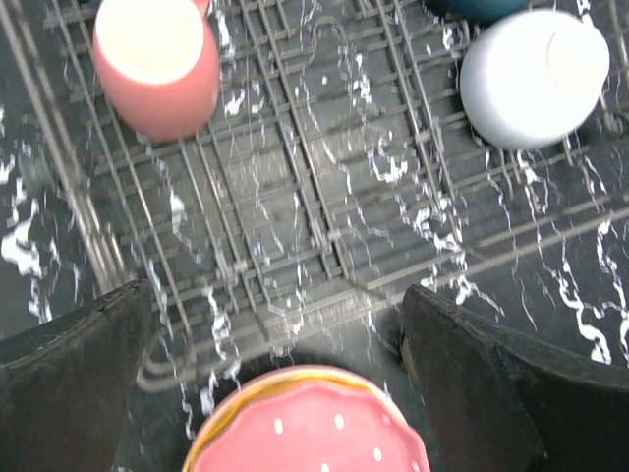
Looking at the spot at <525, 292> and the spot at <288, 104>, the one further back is the spot at <525, 292>.
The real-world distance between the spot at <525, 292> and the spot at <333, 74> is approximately 27.3 centimetres.
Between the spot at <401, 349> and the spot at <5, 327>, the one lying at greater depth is the spot at <401, 349>.
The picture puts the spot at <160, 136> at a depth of 31.4 centimetres.
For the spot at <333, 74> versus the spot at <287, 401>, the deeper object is the spot at <333, 74>.
